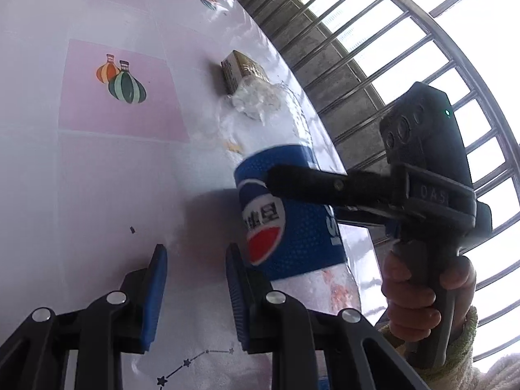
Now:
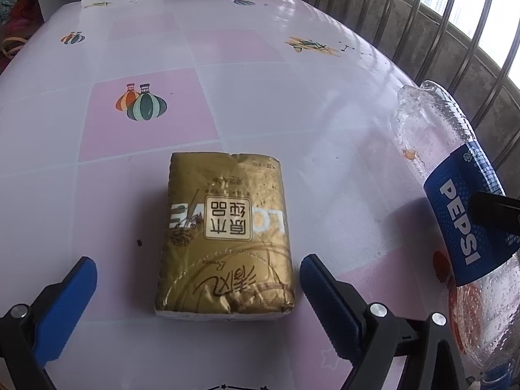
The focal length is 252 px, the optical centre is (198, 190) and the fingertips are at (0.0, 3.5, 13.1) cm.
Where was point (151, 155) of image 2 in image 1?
[136, 143]
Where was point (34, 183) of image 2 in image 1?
[2, 140]
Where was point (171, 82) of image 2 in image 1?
[148, 69]
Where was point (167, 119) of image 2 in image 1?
[147, 109]
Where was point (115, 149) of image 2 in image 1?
[100, 126]
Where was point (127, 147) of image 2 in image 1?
[111, 127]
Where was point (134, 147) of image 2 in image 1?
[118, 129]
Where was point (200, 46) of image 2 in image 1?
[172, 40]
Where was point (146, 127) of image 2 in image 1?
[127, 110]
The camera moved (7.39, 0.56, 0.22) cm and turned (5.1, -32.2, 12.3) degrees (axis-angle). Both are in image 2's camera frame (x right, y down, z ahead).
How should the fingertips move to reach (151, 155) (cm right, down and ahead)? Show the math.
Same point in image 1: (136, 143)
Lens distortion: small
With the camera's turn undone = (136, 143) rotated by (-5.1, 32.2, -12.3) degrees = (274, 165)
Parallax in x = 274 − 151 = 123 px
Pixels from centre = 274 − 198 = 76 px
Depth = (focal length × move right − pixels from centre × move ahead) ÷ parallax = (252 × 7.39 − 76 × 0.22) ÷ 123 = (1862.28 − 16.72) ÷ 123 = 1845.56 ÷ 123 = 15.0 cm
Right of the camera = (x − centre x) × depth ÷ focal length = (151 − 198) × 15.0 ÷ 252 = -2.8 cm
Down from the camera = (y − centre y) × depth ÷ focal length = (155 − 190) × 15.0 ÷ 252 = -2.1 cm
From the fingertips = (right, down, depth) − fingertips = (-2.8, -2.1, 15.0) − (0.0, 3.5, 13.1) = (-2.8, -5.6, 1.9) cm
Between the fingers? no
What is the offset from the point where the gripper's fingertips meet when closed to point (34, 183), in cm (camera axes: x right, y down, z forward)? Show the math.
Same point in image 1: (2, 140)
Lens distortion: significant, but it mostly cancels in the depth
With the camera's turn undone = (2, 140) rotated by (-5.1, 32.2, -12.3) degrees = (170, 192)
Parallax in x = 170 − 34 = 136 px
Pixels from centre = 170 − 198 = -28 px
Depth = (focal length × move right − pixels from centre × move ahead) ÷ parallax = (252 × 7.39 − (-28) × 0.22) ÷ 136 = (1862.28 − (-6.16)) ÷ 136 = 1868.44 ÷ 136 = 13.7 cm
Right of the camera ≈ -10.6 cm
Down from the camera ≈ -0.4 cm
From the fingertips = (right, down, depth) − fingertips = (-10.6, -0.4, 13.7) − (0.0, 3.5, 13.1) = (-10.6, -3.9, 0.6) cm
Between the fingers? no
